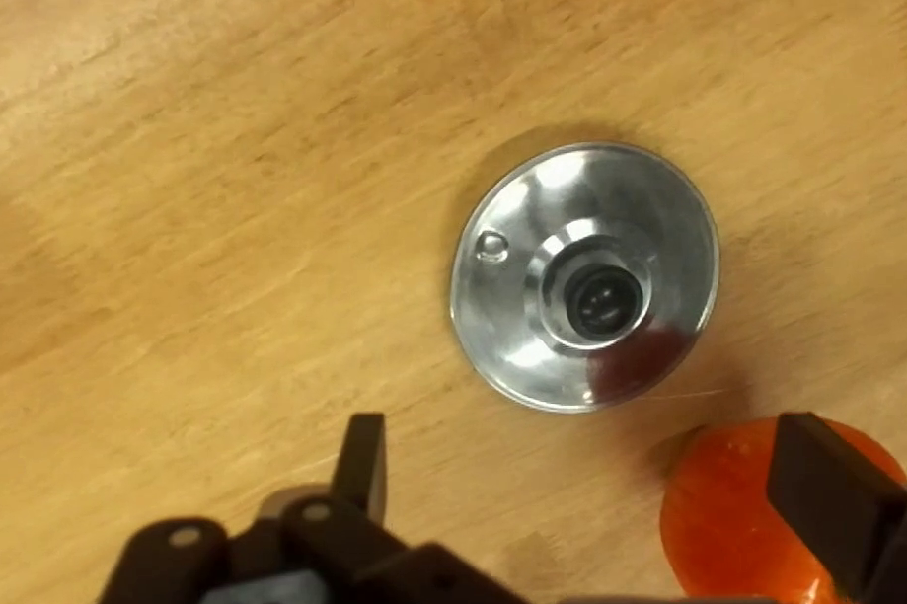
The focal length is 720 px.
Question: For my lab report, what is the width of the silver lid at [585, 272]? [mm] Roughly is fine. Use a full sentence.
Answer: The physical width of the silver lid at [585, 272] comes out to 90 millimetres.

Question: the depth at the silver lid at [585, 272]? [mm] Roughly is fine. Use a full sentence.
Answer: Seen from the camera, the silver lid at [585, 272] lies at a depth of 227 millimetres.

